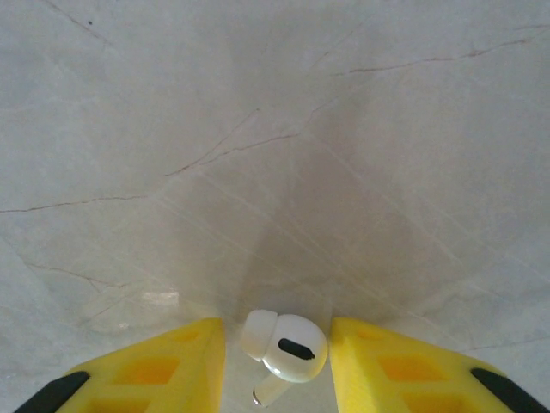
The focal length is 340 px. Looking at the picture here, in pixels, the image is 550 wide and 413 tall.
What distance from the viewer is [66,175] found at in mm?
82

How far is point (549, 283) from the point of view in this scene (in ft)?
0.27

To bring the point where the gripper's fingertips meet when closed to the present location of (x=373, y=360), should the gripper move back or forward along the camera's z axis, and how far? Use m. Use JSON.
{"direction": "back", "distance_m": 0.026}

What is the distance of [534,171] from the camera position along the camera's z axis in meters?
0.07

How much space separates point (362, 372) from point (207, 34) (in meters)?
0.07

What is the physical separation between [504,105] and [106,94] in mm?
84

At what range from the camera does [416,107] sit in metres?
0.07

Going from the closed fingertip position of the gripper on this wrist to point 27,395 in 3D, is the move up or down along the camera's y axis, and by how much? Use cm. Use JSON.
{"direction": "down", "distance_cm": 2.8}

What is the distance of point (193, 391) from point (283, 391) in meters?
0.04

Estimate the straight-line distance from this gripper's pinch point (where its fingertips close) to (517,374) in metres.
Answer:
0.07

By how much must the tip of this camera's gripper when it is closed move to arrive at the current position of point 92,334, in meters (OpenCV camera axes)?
(-0.055, 0.003, 0.007)

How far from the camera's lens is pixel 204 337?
78 mm

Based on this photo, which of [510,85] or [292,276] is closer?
[510,85]

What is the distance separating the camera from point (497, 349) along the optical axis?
9.1 centimetres

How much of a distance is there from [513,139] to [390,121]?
0.086 feet

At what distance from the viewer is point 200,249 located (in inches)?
3.40

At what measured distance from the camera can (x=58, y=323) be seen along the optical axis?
0.326 feet

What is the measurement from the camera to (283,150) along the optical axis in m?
0.07

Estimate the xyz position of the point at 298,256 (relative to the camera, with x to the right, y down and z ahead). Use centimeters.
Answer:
(0.7, 1.2, 8.5)

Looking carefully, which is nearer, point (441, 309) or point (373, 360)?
point (373, 360)

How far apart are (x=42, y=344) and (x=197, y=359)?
0.218 ft

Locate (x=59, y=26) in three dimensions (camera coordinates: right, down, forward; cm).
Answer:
(-4.4, -3.8, 6.9)

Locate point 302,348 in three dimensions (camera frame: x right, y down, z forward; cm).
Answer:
(0.8, 3.4, 8.1)

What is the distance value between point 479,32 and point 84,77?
0.266ft

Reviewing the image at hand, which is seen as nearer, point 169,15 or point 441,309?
point 169,15
